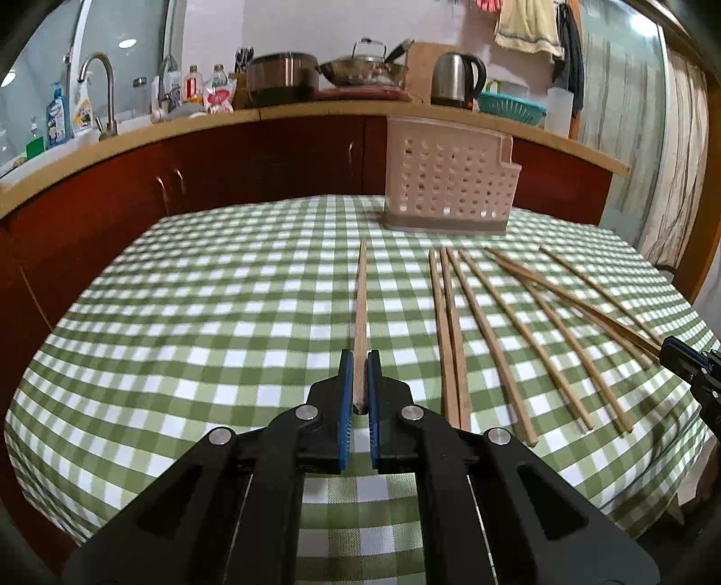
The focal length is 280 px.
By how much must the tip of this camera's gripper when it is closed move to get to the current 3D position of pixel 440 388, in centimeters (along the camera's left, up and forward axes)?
(-5.0, -2.6, 3.1)

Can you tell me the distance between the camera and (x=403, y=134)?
0.919 feet

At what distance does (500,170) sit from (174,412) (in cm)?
41.5

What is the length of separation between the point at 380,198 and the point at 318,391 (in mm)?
432

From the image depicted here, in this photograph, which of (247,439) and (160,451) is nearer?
(247,439)

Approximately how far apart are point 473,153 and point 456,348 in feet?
0.800

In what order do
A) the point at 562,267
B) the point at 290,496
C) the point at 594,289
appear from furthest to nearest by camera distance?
the point at 562,267
the point at 594,289
the point at 290,496

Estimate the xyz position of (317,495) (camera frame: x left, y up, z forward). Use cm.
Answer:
(2.1, -9.9, 10.6)

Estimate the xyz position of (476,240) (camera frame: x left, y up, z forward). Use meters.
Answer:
(-0.153, 0.067, 0.344)

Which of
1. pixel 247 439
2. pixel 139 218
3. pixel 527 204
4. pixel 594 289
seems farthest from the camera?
pixel 527 204

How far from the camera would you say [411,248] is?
31.6 centimetres

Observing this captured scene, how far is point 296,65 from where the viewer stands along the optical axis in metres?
0.734

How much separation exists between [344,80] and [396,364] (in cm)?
97.1

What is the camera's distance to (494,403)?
0.150 meters

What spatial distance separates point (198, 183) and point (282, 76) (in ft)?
1.714

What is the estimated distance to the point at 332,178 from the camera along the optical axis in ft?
2.595

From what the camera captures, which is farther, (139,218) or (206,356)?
(139,218)

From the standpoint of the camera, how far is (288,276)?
0.260 meters

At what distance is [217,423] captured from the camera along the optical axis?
13.2 centimetres

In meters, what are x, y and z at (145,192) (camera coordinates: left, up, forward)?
(0.467, 0.212, 0.439)

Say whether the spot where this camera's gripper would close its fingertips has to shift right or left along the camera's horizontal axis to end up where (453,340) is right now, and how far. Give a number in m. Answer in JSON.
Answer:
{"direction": "right", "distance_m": 0.067}

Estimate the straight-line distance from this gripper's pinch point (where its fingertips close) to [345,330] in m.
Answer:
0.073

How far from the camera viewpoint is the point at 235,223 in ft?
1.221

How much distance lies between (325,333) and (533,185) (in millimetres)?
713

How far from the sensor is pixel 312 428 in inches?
2.68

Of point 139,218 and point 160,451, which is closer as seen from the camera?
point 160,451

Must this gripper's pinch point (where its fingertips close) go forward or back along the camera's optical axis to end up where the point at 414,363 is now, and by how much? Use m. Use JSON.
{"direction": "forward", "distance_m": 0.048}
